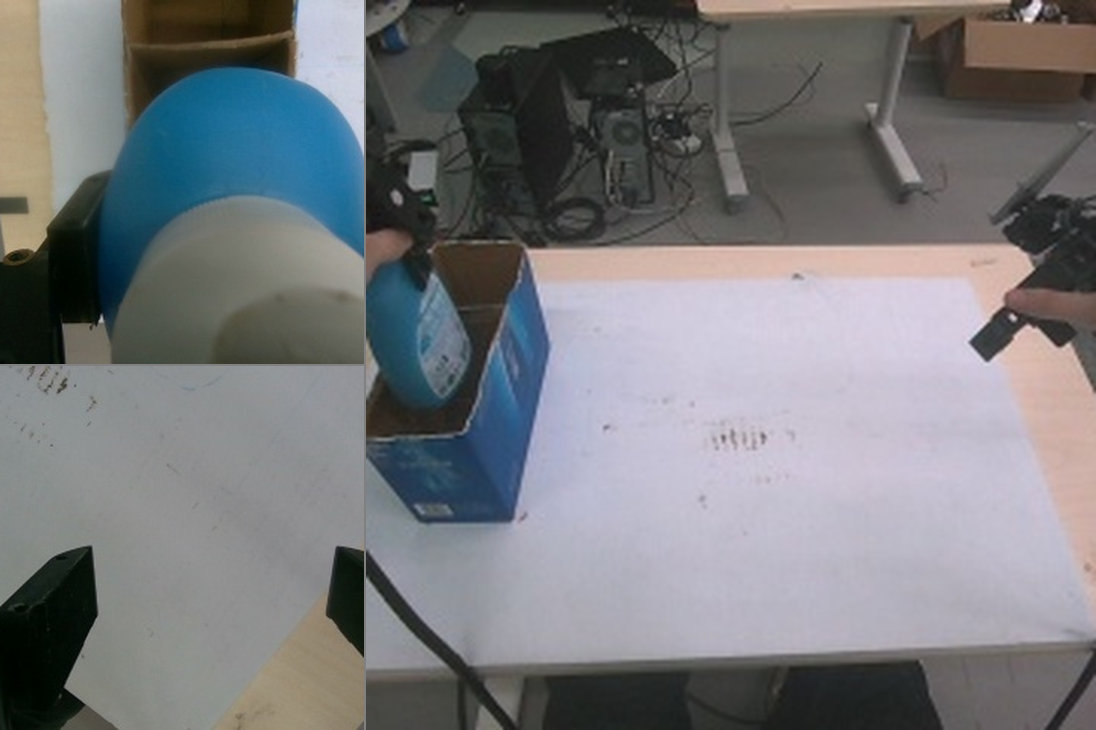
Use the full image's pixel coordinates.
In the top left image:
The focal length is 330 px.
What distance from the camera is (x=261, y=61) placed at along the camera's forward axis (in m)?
0.23

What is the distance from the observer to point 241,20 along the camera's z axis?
1.102 feet

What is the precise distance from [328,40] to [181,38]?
152 mm

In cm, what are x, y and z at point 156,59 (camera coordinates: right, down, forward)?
(-1.7, -8.2, 22.0)

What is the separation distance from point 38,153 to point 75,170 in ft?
0.18

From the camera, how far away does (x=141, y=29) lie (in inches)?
10.19

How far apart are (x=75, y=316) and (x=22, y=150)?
35.2 centimetres

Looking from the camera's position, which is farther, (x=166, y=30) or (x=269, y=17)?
(x=166, y=30)

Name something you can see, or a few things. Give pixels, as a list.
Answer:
- white cap [258,296]

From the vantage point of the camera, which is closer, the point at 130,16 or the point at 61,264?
the point at 61,264

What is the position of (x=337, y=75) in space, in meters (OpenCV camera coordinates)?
(0.163, -0.112, 0.346)

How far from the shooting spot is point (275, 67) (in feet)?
0.69

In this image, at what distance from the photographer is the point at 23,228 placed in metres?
0.42

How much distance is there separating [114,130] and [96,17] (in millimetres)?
121

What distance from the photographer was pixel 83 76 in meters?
0.36

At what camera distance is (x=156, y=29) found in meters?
0.34

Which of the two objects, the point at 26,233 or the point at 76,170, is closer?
the point at 76,170

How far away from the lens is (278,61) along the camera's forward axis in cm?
20.5
